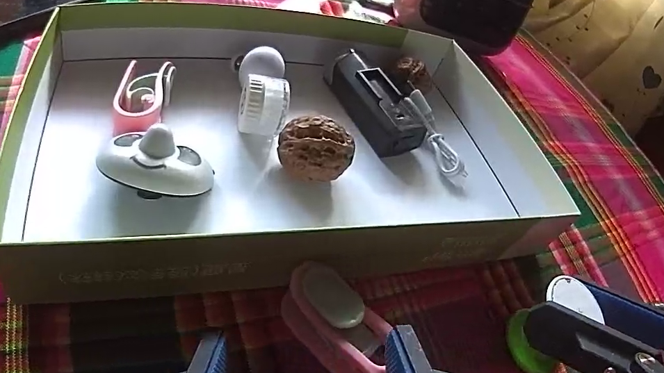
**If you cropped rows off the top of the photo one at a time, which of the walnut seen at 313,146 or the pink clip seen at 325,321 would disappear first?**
the walnut

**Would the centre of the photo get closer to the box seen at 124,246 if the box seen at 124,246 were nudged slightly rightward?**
yes

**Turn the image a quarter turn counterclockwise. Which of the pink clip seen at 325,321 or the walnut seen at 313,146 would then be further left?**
the walnut

